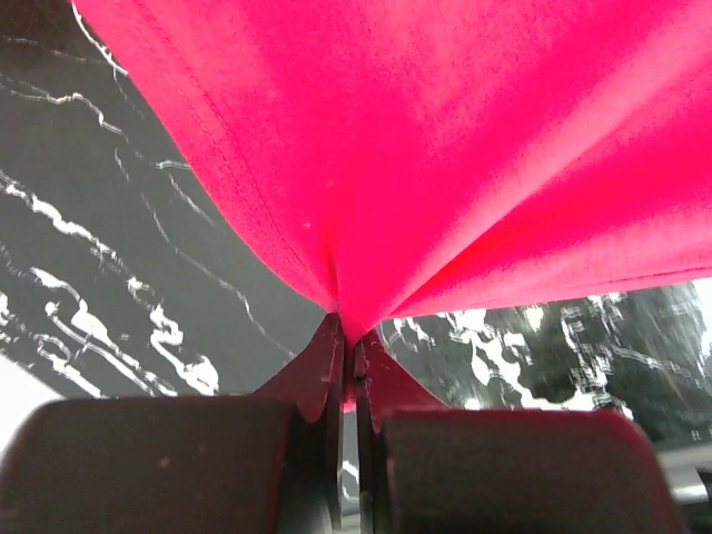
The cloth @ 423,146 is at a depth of 0.12 meters.
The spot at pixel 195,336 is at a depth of 0.21 meters.
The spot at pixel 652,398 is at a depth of 0.19 meters.
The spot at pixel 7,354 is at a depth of 0.24 meters.
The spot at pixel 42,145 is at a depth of 0.16 meters.
